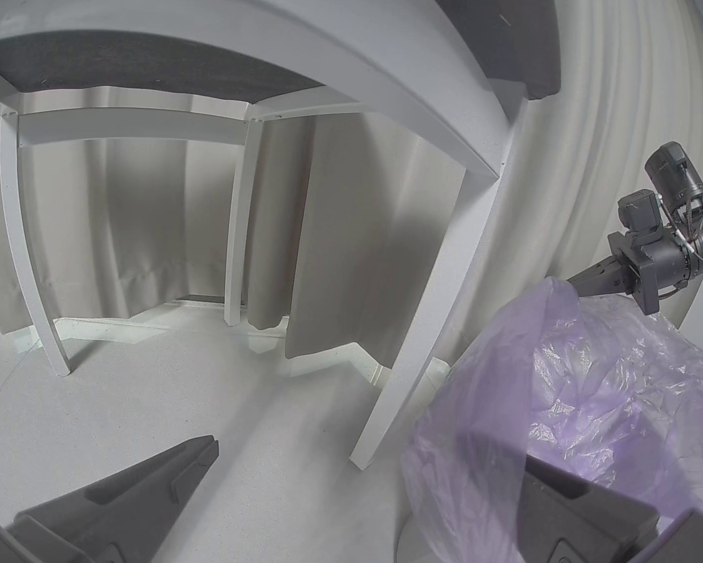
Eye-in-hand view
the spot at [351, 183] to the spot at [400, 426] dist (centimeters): 38.2
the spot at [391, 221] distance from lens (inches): 16.7
